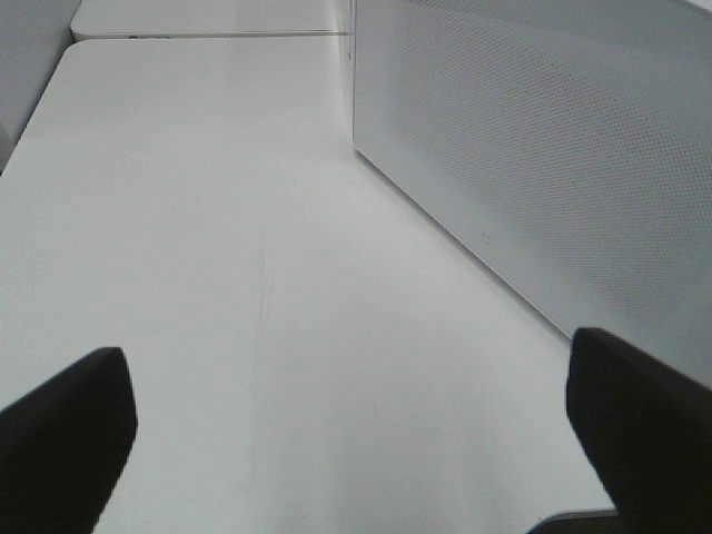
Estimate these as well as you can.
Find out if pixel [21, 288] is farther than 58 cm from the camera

No.

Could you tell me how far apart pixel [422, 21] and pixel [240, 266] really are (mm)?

241 mm.

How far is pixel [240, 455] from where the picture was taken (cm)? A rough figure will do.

36 cm.

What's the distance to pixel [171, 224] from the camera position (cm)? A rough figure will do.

50 cm.

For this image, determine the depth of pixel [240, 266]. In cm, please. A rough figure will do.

47 cm.

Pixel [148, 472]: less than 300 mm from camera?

No.

